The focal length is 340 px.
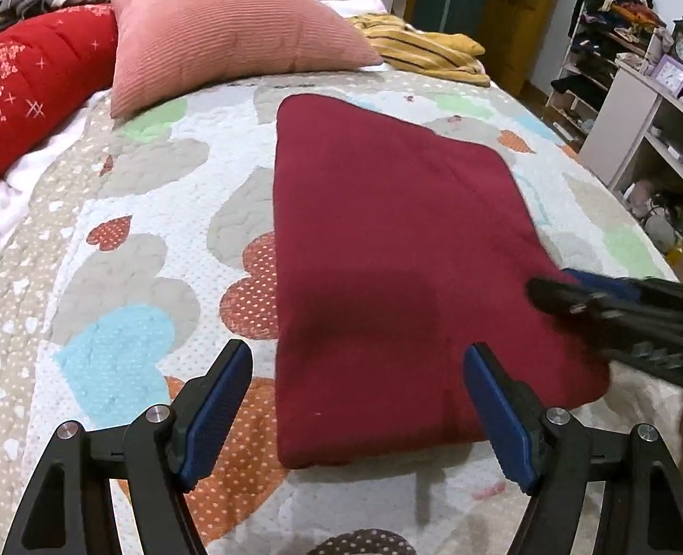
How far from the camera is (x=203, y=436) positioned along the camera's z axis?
2.89 inches

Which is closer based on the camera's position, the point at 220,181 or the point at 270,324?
the point at 270,324

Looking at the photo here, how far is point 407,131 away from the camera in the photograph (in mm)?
252

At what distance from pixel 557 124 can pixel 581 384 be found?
240.1cm

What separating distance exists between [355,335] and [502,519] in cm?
13.4

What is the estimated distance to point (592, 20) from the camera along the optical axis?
1135 millimetres

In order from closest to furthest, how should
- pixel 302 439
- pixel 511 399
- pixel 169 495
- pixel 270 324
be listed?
pixel 169 495, pixel 511 399, pixel 302 439, pixel 270 324

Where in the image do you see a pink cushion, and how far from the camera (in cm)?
[229, 39], 34.5 cm

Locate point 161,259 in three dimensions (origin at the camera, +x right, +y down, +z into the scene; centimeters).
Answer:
(-13.2, -1.2, 22.6)

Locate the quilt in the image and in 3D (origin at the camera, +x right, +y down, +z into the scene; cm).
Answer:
(140,255), at (-15.2, -1.5, 22.6)

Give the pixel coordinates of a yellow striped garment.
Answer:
(429,50)

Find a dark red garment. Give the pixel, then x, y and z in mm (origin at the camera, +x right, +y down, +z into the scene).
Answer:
(407, 255), at (34, -11, 175)

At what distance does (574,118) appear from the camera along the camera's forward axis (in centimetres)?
166.6

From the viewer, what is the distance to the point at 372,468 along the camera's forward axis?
0.502 feet

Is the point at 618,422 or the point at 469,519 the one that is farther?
the point at 618,422

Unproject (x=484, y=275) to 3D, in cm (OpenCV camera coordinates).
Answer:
(7.8, 0.0, 17.5)

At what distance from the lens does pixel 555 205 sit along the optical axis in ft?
1.01

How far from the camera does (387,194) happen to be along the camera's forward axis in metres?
0.20

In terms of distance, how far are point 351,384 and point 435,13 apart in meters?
3.28

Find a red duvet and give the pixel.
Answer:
(1,105)

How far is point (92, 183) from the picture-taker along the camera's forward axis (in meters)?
0.27

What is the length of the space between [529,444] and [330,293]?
0.11 meters
